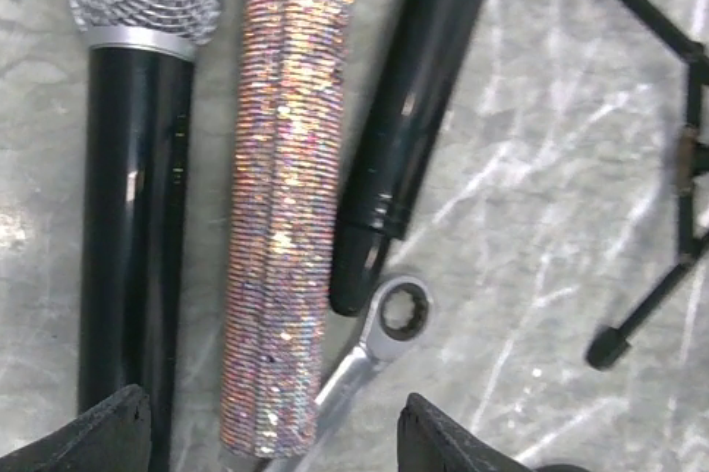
(1) If the gripper's fingertips can go 94 millimeters, is the all-black microphone near x=409, y=104 too far away to reach in a straight line? True or false?
Solution: True.
(2) Going by the image alone, is the silver-grilled black microphone near x=131, y=192 on the right or the left of the glittered microphone near x=284, y=208?
Solution: left
(3) On screen, must the glittered microphone near x=284, y=208 move down or up to reach the all-black microphone near x=409, y=104?
Solution: up
(4) For moving the silver-grilled black microphone near x=131, y=192 to the all-black microphone near x=409, y=104, state the direction in the image: up or down.
Solution: up
